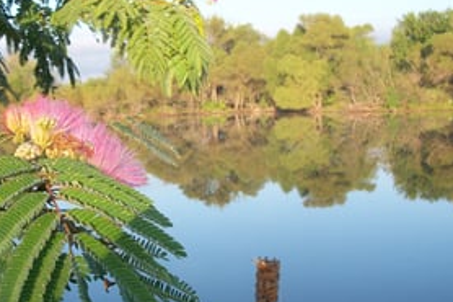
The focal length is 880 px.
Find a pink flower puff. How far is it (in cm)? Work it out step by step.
Location: (70, 137)
Edge pixels: (5, 110), (145, 173)
Apparent size = √((145 - 5)² + (173 - 110)²) = 154 px
Physical size ≈ 8.5 cm
Distance from the camera = focal length × physical size / apparent size = 880 × 8.5 / 154 = 48.6 cm
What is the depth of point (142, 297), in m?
0.42
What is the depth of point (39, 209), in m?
0.44
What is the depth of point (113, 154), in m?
0.49
